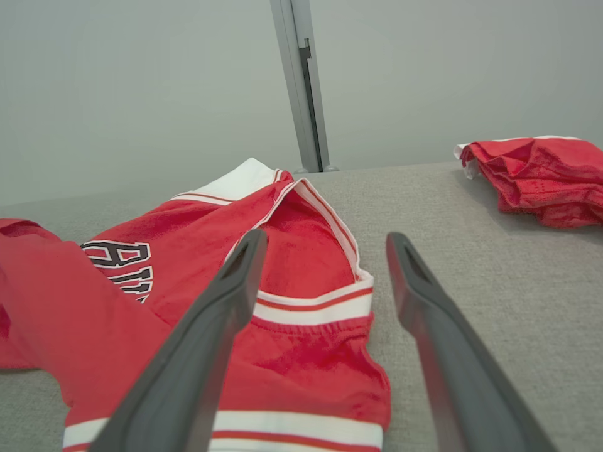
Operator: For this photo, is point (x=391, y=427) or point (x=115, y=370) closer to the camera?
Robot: Point (x=391, y=427) is closest.
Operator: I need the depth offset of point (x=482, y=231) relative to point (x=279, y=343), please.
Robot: Point (x=482, y=231) is farther by 66 mm.
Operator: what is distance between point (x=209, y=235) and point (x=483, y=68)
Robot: 588 mm or so.
